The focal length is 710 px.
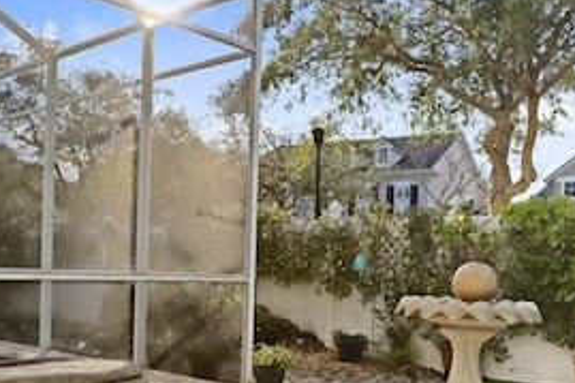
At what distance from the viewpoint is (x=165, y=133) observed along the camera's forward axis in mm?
6846

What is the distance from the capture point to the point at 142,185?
6.76 meters

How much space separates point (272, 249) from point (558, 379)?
4.09 metres

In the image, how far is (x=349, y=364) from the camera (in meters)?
7.89

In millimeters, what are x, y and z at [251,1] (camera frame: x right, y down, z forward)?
(-268, -1617, 6506)

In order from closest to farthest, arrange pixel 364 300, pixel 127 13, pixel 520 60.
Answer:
pixel 127 13 → pixel 364 300 → pixel 520 60

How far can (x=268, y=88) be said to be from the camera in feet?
41.2

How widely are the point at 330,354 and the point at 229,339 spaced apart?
2324mm

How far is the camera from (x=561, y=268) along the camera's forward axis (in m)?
6.37

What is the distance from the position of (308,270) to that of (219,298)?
2447 millimetres

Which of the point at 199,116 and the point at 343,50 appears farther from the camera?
the point at 343,50

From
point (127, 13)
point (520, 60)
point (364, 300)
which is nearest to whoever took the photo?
point (127, 13)

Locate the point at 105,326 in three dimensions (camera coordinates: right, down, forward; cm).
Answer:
(-164, 127, 680)

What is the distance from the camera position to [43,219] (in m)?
7.28

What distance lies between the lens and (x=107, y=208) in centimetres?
700

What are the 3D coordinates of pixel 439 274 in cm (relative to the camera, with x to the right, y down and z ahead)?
(167, 91, 754)

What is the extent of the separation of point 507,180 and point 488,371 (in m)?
5.49

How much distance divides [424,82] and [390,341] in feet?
19.1

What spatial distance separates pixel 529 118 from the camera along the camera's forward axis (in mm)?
11267

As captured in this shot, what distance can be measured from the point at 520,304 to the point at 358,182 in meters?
16.3

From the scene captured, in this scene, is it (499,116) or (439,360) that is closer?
(439,360)

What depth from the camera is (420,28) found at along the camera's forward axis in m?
11.4

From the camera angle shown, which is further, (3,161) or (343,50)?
(343,50)
